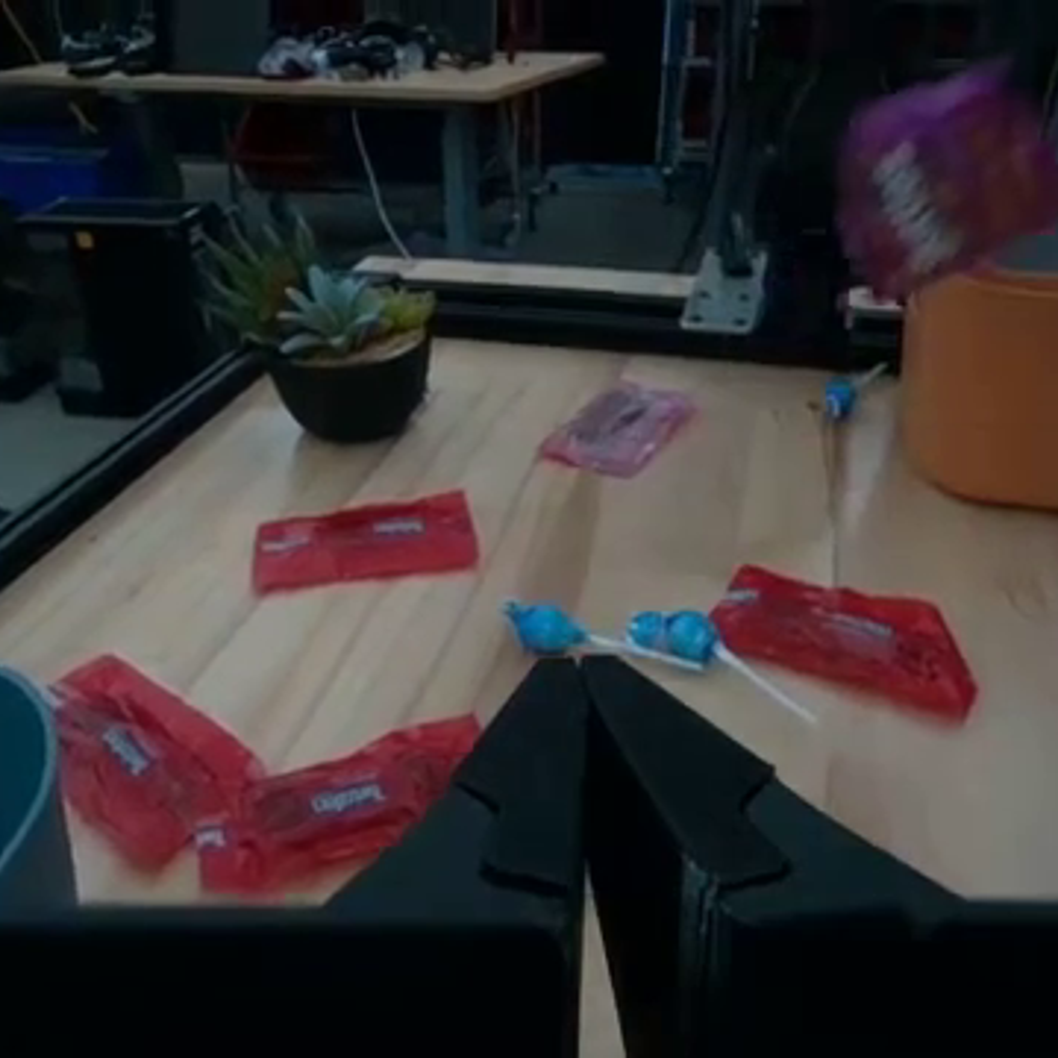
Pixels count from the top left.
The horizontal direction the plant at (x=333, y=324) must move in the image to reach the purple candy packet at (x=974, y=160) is right.
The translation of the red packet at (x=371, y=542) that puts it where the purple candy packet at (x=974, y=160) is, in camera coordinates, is 22.2 centimeters right, 13.0 centimeters up and 16.2 centimeters back.
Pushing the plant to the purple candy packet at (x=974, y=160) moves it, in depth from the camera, closer
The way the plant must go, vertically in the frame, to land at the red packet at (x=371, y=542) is down.
